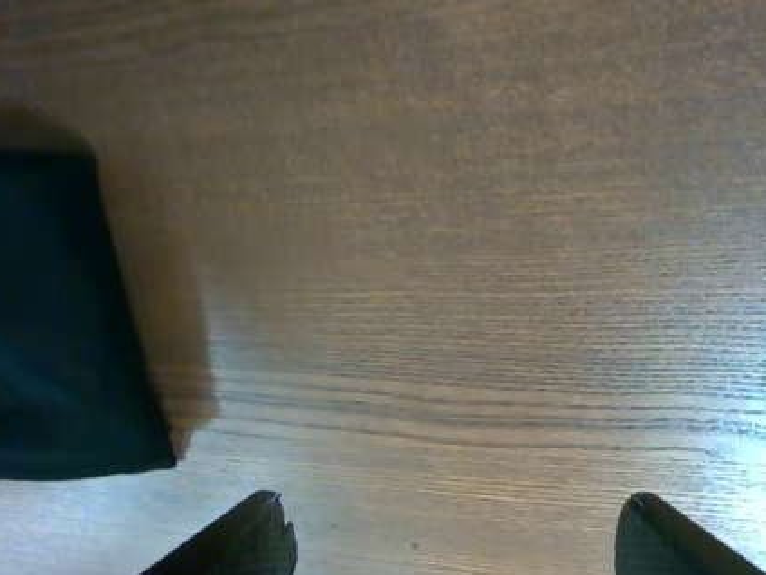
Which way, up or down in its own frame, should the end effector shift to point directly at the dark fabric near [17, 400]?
Down.
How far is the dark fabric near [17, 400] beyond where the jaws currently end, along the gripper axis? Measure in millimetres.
163 mm.
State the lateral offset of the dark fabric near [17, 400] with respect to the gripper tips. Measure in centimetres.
Left 21.1 cm.
